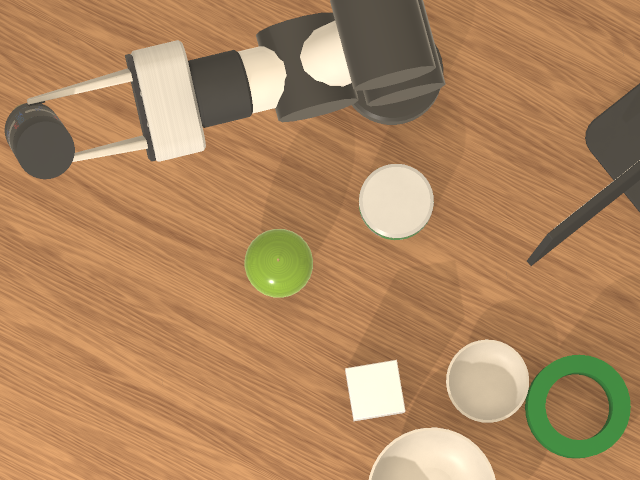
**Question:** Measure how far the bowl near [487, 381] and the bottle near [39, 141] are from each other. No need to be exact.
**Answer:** roughly 0.6 m

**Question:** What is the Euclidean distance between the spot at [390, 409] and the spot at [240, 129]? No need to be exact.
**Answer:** roughly 0.4 m

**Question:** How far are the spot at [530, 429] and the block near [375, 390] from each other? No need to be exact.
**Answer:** roughly 0.2 m

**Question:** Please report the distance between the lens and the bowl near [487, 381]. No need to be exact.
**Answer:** roughly 3.4 m

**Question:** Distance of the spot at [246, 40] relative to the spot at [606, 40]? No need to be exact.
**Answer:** roughly 0.4 m

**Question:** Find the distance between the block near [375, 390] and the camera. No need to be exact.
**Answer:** roughly 3.3 m

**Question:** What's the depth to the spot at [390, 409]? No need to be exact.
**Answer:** roughly 3.3 m

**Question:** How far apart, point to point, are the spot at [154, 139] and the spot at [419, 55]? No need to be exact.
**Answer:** roughly 0.3 m

